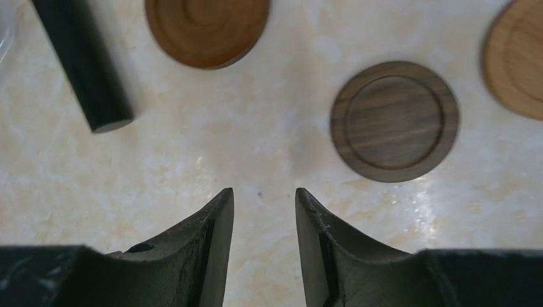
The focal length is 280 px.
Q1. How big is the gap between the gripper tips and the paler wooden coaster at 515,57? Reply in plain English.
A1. The Euclidean distance from the gripper fingertips to the paler wooden coaster at 515,57 is 19.0 cm.

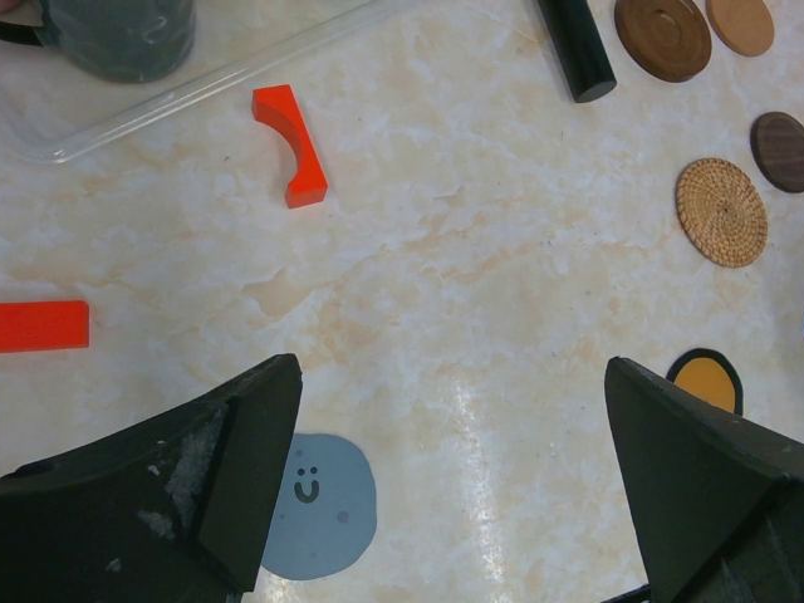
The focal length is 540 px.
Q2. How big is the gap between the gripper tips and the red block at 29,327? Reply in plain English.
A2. The Euclidean distance from the gripper fingertips to the red block at 29,327 is 26.4 cm.

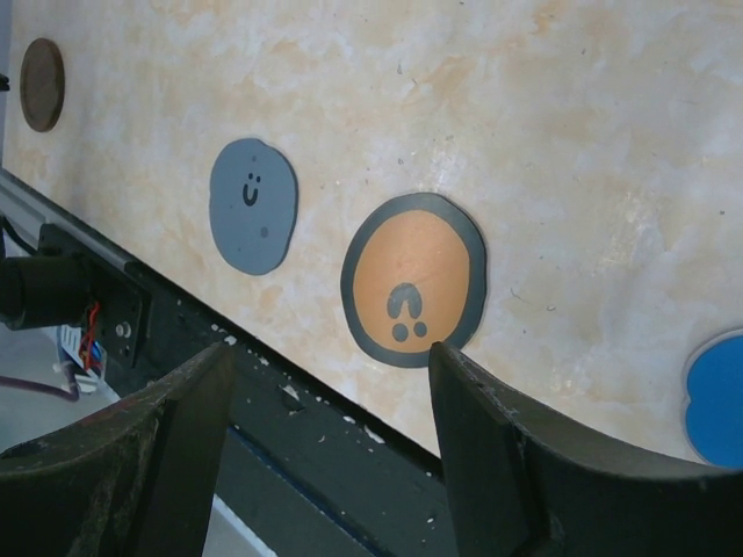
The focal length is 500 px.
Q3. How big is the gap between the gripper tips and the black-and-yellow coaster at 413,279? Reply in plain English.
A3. The Euclidean distance from the gripper fingertips to the black-and-yellow coaster at 413,279 is 11.5 cm.

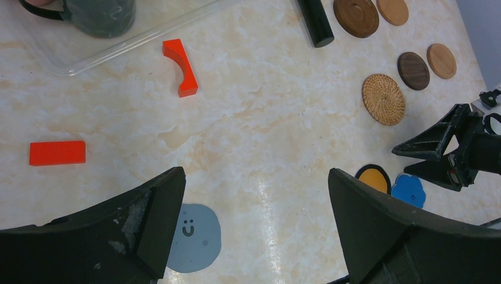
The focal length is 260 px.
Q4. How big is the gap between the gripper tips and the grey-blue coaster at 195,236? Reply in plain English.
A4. The Euclidean distance from the gripper fingertips to the grey-blue coaster at 195,236 is 22.0 cm.

